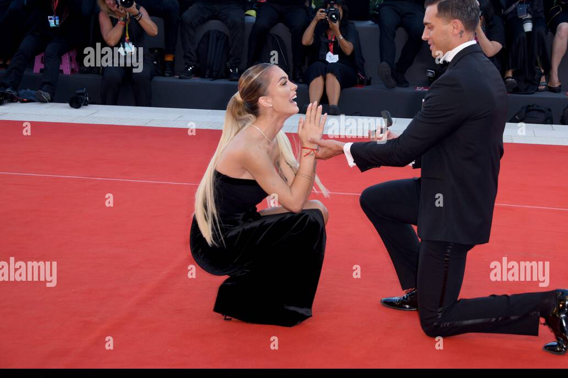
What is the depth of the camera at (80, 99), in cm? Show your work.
Endpoints: (68, 103), (89, 96)
Actual span ≈ 23.4 cm
Span in pixels = √((89 - 68)² + (103 - 96)²) = 22 px
Focal length ≈ 760 px
Distance = focal length × actual span / span in pixels = 760 × 23.4 / 22 = 808.4 cm
